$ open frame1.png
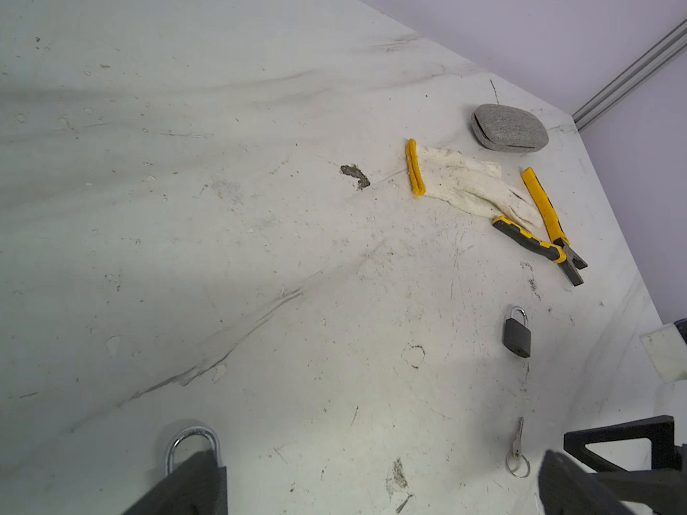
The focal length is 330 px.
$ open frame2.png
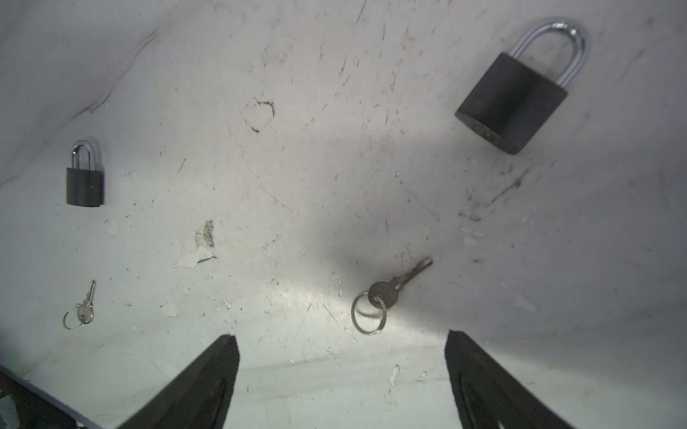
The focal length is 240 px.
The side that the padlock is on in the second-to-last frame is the left.
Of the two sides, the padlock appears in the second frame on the right.
